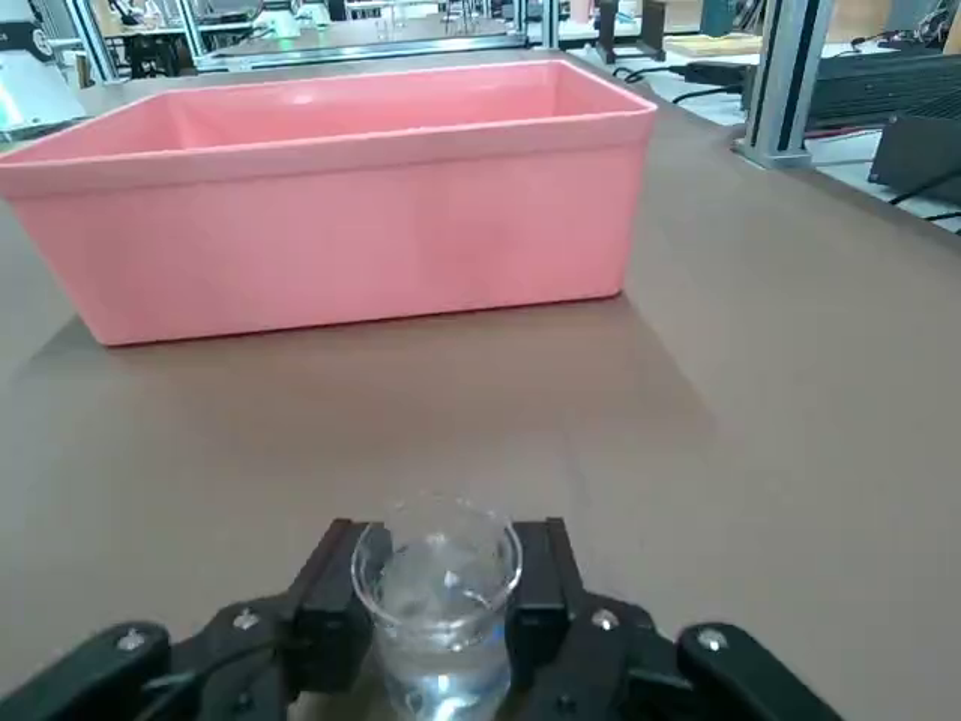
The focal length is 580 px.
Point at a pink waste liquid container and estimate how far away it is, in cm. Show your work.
Location: (344, 224)
Opposite edges: (26, 228), (642, 173)
Apparent span = sqrt((642 - 26)^2 + (228 - 173)^2) = 618 px
Actual span ≈ 30.0 cm
Depth = focal length * actual span / apparent span = 580 * 30.0 / 618 = 28.2 cm
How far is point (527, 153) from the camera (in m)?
0.277
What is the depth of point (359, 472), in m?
0.227
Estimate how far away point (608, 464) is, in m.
0.223
